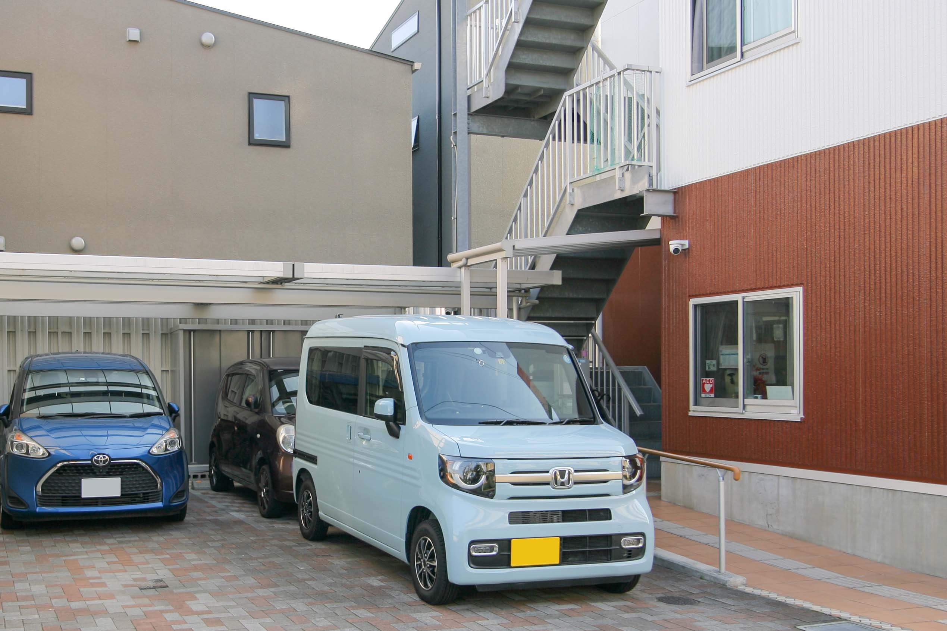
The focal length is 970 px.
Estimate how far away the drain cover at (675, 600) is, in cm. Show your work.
Edge pixels: (656, 598), (698, 602)
Real size ≈ 30.2 cm
Size in the image = √((698 − 656)² + (602 − 598)²) = 42 px
Depth = focal length × real size / size in the image = 970 × 30.2 / 42 = 697.5 cm
